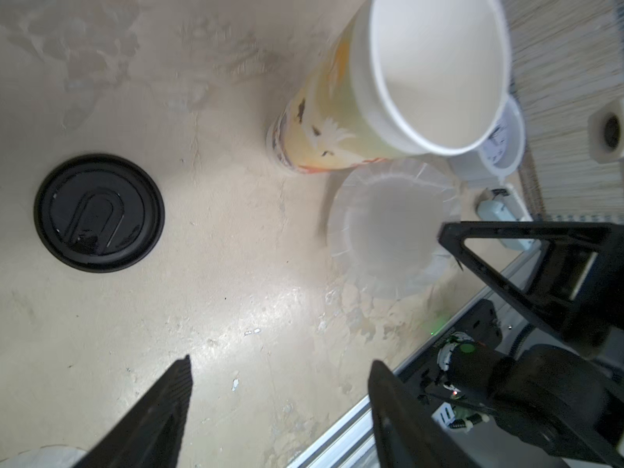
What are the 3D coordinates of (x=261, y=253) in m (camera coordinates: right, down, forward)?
(-0.052, 0.018, 0.254)

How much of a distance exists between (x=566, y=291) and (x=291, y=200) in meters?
0.204

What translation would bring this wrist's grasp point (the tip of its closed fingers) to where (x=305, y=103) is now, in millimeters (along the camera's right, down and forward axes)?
(7, -126, 70)

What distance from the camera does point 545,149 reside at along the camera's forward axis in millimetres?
474

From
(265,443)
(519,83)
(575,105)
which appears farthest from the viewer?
(519,83)

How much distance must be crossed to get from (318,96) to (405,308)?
27.7cm

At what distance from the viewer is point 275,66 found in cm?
25.4

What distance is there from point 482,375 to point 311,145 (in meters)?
0.316

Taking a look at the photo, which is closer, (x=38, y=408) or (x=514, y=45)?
(x=38, y=408)

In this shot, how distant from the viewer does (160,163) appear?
0.687ft

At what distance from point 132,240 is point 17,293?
89mm

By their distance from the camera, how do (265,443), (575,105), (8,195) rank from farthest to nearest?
(575,105) > (265,443) > (8,195)

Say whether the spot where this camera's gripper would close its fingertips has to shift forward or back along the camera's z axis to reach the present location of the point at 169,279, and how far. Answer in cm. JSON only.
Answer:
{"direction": "forward", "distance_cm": 12.1}

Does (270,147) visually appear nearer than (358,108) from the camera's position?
No

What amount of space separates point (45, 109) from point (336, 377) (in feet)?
1.156

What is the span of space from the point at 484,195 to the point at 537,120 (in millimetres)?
171

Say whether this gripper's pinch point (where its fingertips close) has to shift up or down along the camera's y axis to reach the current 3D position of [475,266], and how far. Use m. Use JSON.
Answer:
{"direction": "up", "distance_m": 0.028}

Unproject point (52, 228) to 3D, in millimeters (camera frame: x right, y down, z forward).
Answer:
(-183, -4, 164)

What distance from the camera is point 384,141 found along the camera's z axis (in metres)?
0.126

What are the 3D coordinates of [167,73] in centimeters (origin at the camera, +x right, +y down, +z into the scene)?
(-12.4, -12.9, 20.9)

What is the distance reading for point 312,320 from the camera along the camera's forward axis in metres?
0.285

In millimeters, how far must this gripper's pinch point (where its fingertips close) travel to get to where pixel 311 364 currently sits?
209

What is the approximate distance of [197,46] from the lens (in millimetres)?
220

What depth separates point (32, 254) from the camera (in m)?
0.171

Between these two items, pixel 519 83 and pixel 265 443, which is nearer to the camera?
pixel 265 443

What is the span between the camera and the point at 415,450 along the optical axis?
0.069 metres

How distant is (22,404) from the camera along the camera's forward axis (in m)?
0.173
